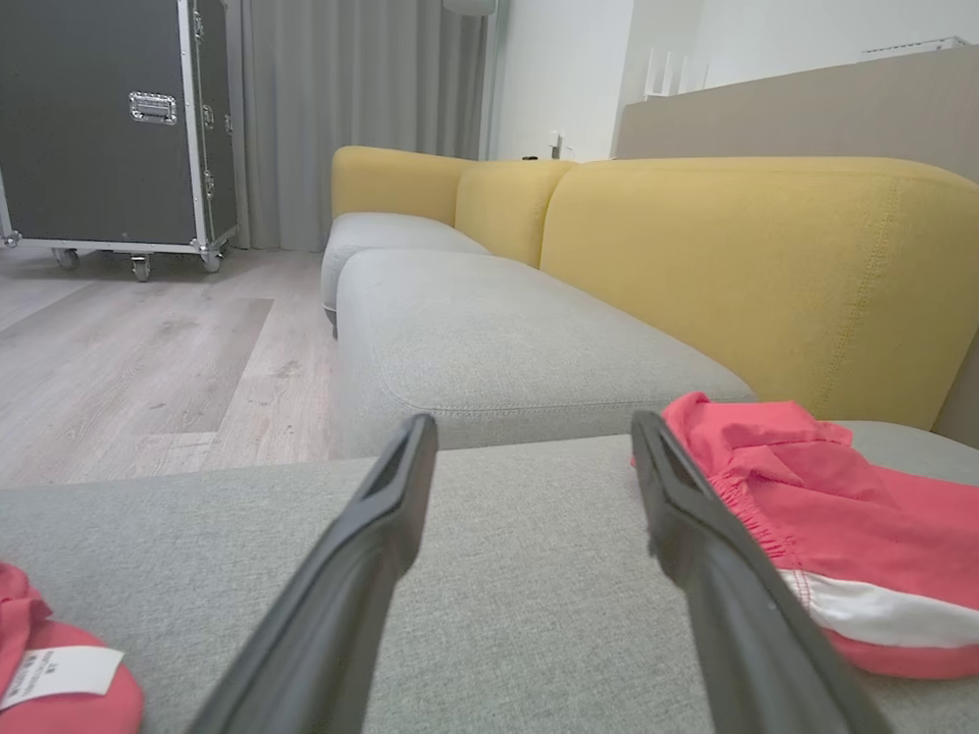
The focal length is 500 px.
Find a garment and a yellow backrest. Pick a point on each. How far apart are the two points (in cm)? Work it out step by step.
Garment: pixel (954, 577), depth ≈ 25.2 cm
Yellow backrest: pixel (809, 263), depth ≈ 71.1 cm
Difference in the image plane ≈ 33.3 cm
Depth difference = 71.1 - 25.2 = 45.9 cm
Distance = sqrt(difference in the image plane^2 + depth difference^2) = sqrt(33.3^2 + 45.9^2) = 56.7 cm
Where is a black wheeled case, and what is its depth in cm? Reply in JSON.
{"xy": [97, 72], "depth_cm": 174.6}
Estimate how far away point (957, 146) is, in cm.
80.1
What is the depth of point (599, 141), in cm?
186.3
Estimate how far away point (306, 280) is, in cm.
241.4
